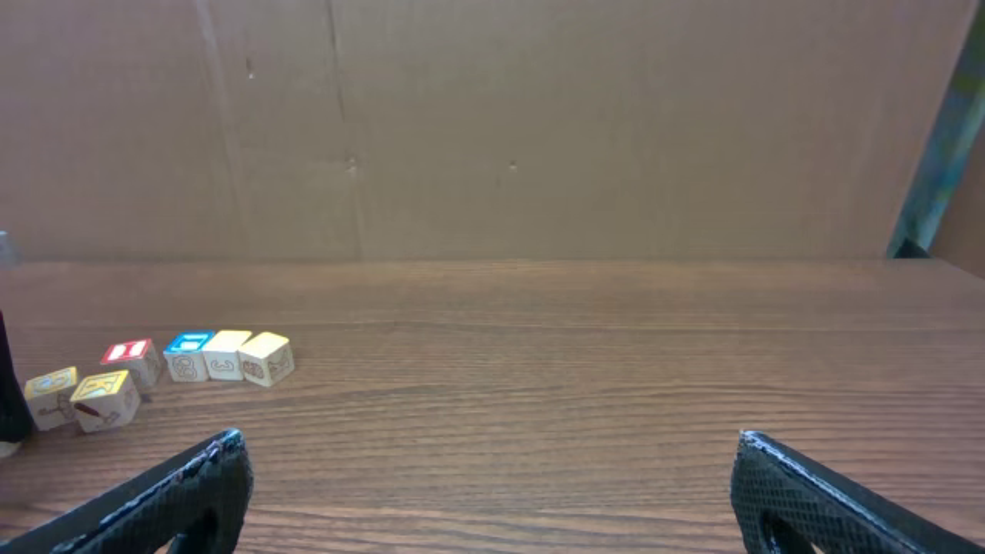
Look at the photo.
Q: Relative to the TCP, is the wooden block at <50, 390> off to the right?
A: no
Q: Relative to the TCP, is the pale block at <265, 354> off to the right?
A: no
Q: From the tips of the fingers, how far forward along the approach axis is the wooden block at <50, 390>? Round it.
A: 22 cm.
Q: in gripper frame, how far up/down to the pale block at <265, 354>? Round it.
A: Down: 15 cm.
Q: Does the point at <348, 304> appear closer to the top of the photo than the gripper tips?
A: Yes.
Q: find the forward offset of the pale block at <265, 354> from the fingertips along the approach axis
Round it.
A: Roughly 26 cm.
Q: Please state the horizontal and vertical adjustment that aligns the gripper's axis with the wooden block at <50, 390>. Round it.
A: Left: 32 cm; down: 15 cm.
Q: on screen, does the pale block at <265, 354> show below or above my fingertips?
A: Above.
